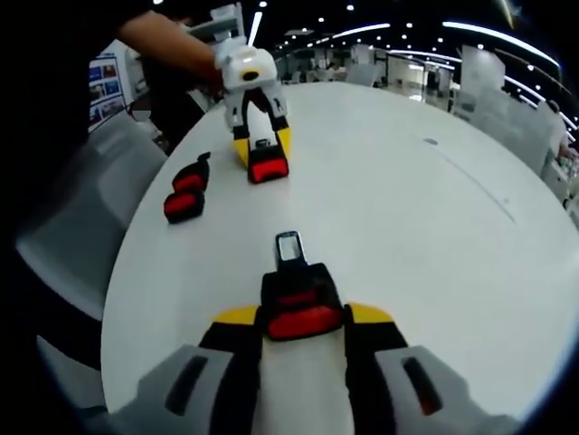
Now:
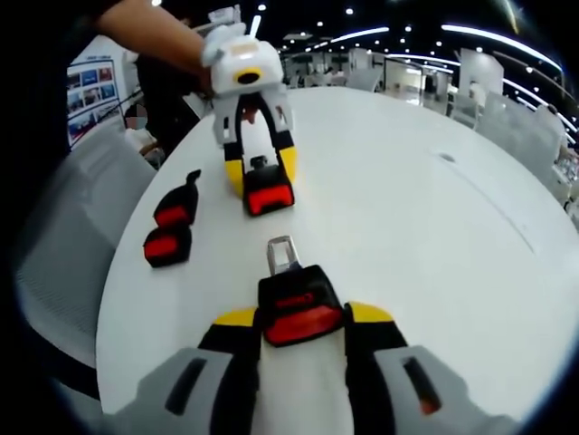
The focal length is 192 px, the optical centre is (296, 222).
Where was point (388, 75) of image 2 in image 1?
[390, 71]
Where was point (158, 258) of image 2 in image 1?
[176, 213]
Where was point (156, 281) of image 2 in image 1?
[172, 234]
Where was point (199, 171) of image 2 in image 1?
[209, 153]
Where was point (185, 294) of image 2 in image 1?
[198, 239]
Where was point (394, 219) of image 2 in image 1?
[373, 184]
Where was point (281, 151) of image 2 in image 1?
[279, 132]
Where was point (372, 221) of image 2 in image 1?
[353, 184]
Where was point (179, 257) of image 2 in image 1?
[194, 212]
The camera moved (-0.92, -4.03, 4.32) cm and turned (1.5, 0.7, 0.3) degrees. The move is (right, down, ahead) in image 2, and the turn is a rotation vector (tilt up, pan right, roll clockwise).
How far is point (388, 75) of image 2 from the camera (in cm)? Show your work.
Match in image 1: (390, 71)
Lens distortion: too large to triangulate
Estimated depth: about 398.2 cm
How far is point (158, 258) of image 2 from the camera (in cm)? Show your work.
Match in image 1: (176, 213)
Lens distortion: too large to triangulate
Estimated depth: about 15.0 cm
